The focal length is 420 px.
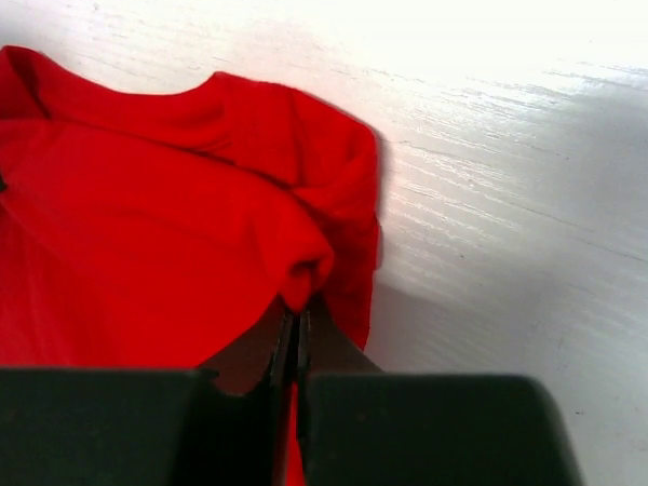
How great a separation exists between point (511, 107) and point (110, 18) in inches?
6.99

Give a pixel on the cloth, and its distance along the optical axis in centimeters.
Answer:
(158, 243), 18.7 centimeters

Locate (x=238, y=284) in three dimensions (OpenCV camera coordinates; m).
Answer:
(-0.036, 0.017, 0.175)

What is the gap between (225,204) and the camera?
0.539 feet

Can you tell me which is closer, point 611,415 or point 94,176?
point 611,415

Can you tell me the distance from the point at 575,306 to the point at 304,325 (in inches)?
3.17

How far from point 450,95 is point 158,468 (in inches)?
4.87

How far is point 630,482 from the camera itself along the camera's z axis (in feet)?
0.42

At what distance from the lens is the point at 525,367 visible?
0.444 ft

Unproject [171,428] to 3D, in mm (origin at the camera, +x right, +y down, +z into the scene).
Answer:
(-11, 14, 31)

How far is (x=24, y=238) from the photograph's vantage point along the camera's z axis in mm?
242

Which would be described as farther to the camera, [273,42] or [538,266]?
[273,42]

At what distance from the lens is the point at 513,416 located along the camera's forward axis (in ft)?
0.10

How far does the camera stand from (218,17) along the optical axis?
0.16m

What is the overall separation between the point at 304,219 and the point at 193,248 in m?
0.06

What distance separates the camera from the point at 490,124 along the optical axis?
12.2 centimetres

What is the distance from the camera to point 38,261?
238mm
